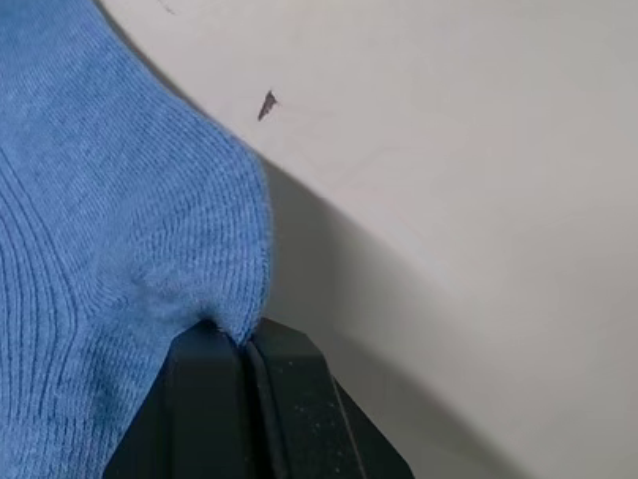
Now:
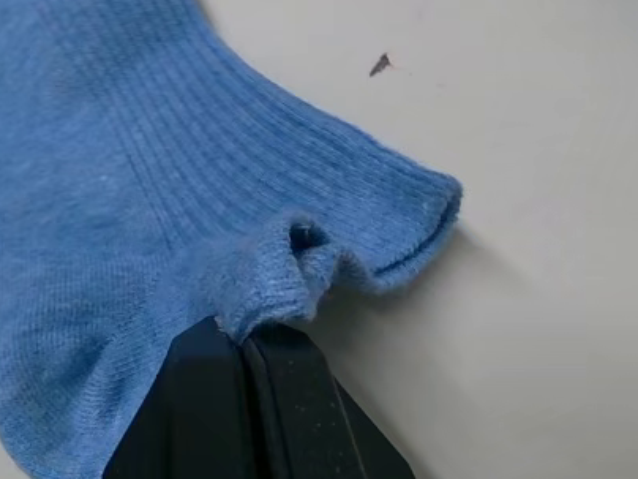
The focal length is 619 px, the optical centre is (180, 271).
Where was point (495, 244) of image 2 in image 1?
[411, 280]
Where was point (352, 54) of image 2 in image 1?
[238, 99]
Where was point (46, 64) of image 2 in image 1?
out of view
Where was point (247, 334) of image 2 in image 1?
on the gripper
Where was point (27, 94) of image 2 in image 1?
out of view
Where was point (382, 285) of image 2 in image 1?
hidden
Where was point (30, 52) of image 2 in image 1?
out of view
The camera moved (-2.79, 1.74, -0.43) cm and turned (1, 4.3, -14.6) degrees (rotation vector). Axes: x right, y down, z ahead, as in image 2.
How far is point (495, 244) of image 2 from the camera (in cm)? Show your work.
Match in image 1: (411, 280)
Lens distortion: small
Without the rotation = (411, 280) rotated by (-1, -4.3, 14.6) degrees = (349, 341)
Parallax in x = 349 - 495 = -146 px
Pixels from centre = 349 - 180 = 169 px
Depth = (focal length × move right - pixels from centre × move ahead) / parallax = (619 × (-2.79) - 169 × (-0.43)) / (-146) = (-1727.01 - (-72.67)) / (-146) = -1654.34 / (-146) = 11.3 cm
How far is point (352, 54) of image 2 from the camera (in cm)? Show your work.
Match in image 1: (238, 99)
Lens distortion: small
Without the rotation = (238, 99) rotated by (-1, -4.3, 14.6) degrees = (231, 126)
Parallax in x = 231 - 352 = -121 px
Pixels from centre = 231 - 180 = 51 px
Depth = (focal length × move right - pixels from centre × move ahead) / parallax = (619 × (-2.79) - 51 × (-0.43)) / (-121) = (-1727.01 - (-21.93)) / (-121) = -1705.08 / (-121) = 14.1 cm
